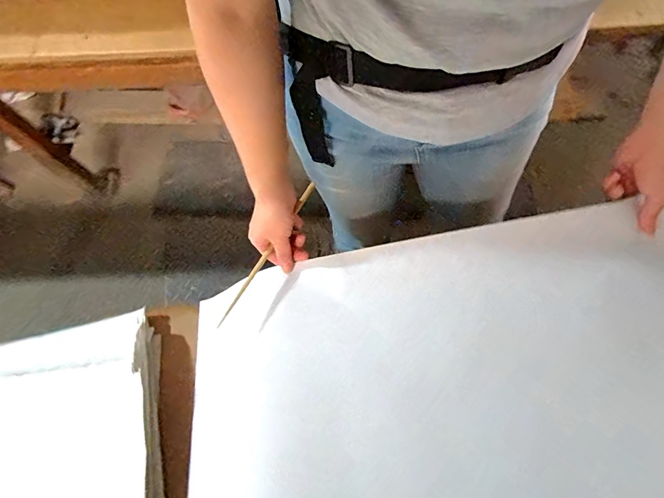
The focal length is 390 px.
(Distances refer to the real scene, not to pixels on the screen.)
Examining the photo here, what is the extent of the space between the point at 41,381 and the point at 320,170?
0.506 m

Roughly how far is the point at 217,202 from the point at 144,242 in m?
0.270

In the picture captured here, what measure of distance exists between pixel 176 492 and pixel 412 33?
0.647 meters

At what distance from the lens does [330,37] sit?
0.355 meters

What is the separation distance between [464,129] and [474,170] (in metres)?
0.216

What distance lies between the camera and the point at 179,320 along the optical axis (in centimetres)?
65.5

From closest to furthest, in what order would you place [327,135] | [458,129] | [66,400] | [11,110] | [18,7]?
[458,129]
[327,135]
[66,400]
[18,7]
[11,110]

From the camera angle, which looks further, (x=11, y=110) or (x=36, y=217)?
(x=36, y=217)

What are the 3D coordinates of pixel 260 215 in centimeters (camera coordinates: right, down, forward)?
(-8.9, -4.2, 48.8)

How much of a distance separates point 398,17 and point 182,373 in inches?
23.13

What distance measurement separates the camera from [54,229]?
4.156 ft

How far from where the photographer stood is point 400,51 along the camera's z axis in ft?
1.029

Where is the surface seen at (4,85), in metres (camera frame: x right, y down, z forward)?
(-0.647, -0.324, 0.793)

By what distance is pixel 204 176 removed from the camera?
1349mm

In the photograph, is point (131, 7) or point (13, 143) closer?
point (131, 7)

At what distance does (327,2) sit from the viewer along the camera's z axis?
1.056 ft

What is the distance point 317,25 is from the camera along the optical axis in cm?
35.3

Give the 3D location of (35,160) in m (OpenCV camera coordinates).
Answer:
(-0.842, -0.253, 1.141)

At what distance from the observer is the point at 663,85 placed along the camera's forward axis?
39.6 cm

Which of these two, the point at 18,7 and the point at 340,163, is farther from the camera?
the point at 18,7

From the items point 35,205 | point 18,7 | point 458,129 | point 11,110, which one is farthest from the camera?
point 35,205

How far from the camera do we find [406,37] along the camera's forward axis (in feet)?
0.984

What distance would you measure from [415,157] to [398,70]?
7.09 inches
